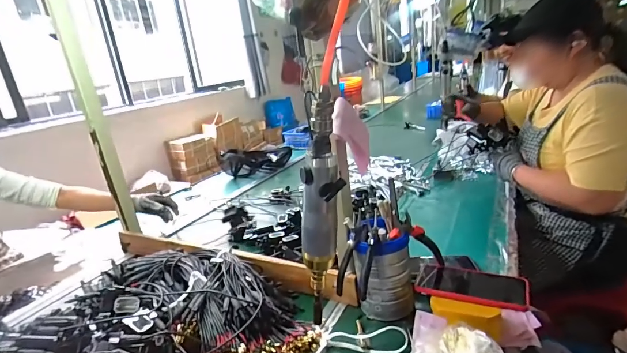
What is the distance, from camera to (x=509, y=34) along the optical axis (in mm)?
1049

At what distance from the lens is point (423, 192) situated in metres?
1.190

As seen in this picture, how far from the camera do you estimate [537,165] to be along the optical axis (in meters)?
1.007

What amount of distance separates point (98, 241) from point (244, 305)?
72.0cm

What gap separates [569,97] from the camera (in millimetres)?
972

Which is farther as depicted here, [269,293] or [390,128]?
[390,128]

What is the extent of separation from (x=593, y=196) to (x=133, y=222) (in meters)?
1.179

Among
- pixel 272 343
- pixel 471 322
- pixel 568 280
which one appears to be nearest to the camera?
pixel 471 322

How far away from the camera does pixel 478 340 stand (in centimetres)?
46.4

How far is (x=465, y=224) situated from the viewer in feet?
3.073

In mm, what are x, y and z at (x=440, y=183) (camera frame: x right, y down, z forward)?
(467, 24, 1282)

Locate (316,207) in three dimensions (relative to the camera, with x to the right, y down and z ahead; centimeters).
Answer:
(0.3, 3.4, 38.6)

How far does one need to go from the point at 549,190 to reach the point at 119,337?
3.315ft

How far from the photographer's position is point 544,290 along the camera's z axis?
1.073 metres

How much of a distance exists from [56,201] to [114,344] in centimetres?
80.9

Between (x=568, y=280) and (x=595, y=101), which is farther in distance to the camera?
(x=568, y=280)

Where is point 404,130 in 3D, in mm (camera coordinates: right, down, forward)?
(591, -298, 2274)

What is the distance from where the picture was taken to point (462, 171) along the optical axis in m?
1.345

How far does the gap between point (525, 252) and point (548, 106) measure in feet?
1.522

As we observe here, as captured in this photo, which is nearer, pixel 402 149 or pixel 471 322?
pixel 471 322

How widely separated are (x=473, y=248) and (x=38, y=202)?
1270mm

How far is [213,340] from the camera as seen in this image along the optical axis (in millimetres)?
559

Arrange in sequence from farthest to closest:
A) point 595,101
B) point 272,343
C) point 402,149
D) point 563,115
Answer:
point 402,149, point 563,115, point 595,101, point 272,343
